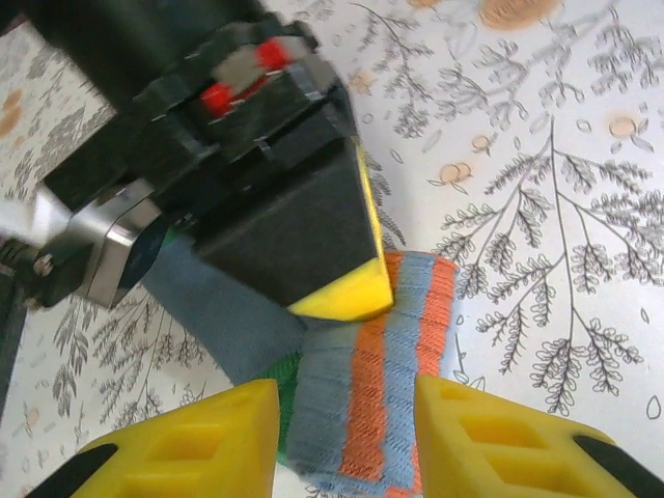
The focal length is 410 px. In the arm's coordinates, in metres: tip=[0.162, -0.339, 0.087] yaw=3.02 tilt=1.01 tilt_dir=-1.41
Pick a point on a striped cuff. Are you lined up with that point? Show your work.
Striped cuff: at (399, 374)
Spot straight below the gripper: (389, 413)
Gap right in the picture ≈ 0.003 m
Gap up in the picture ≈ 0.011 m
Picture right, in the arm's axes = (cos(yaw), sin(yaw)) = (cos(3.02), sin(3.02)) = (-0.993, 0.121)
Picture up, in the arm's axes = (-sin(yaw), cos(yaw)) = (-0.121, -0.993)
Move = gap right × picture right + gap up × picture up = 0.003 × (-0.993, 0.121) + 0.011 × (-0.121, -0.993) = (-0.004, -0.011) m
Target = tip + move = (0.162, -0.339) + (-0.004, -0.011) = (0.158, -0.350) m
Length of the move = √((-0.004)² + (-0.011)²) = 0.012 m
Lined up (within 0.02 m)? 0.012 < 0.02, so yes
